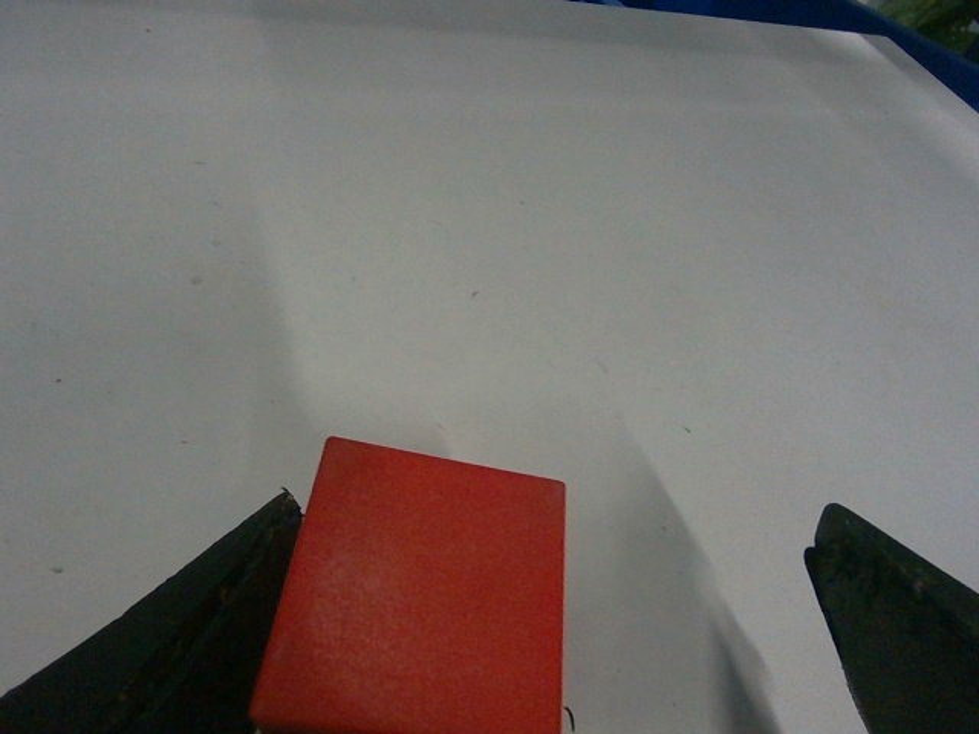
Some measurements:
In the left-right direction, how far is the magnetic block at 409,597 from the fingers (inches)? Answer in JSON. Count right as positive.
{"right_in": -0.8}
